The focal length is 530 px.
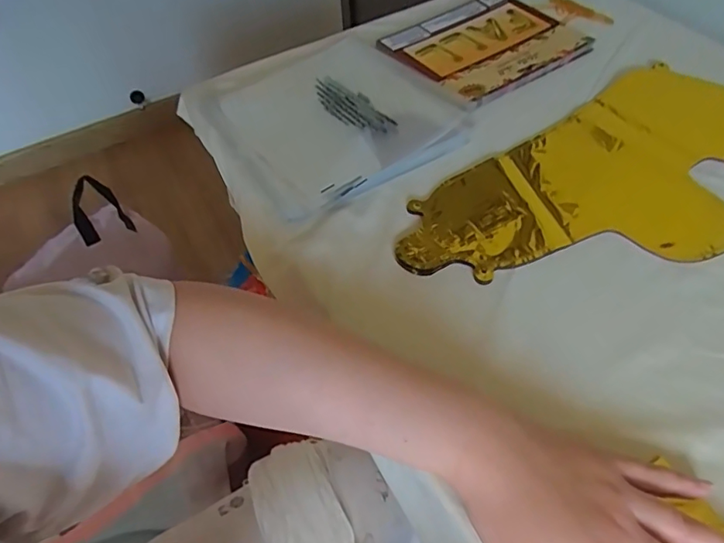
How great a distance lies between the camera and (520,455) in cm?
29.5

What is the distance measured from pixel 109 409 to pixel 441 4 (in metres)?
0.66

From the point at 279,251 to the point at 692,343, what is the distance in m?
0.33

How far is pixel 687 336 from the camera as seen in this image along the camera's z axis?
388mm

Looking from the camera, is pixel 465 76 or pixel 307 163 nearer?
pixel 307 163

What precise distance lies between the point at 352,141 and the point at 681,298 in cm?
31.9

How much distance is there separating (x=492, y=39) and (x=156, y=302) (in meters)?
0.52

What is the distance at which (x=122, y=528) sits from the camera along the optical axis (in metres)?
0.59

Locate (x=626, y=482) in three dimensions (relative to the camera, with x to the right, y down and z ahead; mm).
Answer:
(152, 121, 308)

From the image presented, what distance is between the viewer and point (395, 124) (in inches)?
21.49

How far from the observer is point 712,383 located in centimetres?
36.6

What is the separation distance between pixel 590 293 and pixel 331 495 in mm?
289

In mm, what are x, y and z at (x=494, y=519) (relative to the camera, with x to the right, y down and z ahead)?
(72, 134, 290)

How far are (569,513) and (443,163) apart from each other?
331 millimetres

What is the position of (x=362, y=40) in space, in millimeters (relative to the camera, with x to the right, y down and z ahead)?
(0, -282, 646)

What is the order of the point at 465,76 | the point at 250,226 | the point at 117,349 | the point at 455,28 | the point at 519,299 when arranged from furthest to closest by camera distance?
1. the point at 455,28
2. the point at 465,76
3. the point at 250,226
4. the point at 519,299
5. the point at 117,349

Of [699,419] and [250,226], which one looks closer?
[699,419]

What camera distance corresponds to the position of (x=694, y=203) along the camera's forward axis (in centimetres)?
46.2

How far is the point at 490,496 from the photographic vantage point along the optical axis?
0.956ft

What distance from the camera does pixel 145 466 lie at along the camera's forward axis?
0.36 metres

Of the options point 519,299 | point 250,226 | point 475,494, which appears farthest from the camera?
point 250,226

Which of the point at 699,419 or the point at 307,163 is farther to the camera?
the point at 307,163

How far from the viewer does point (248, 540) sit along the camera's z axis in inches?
18.75
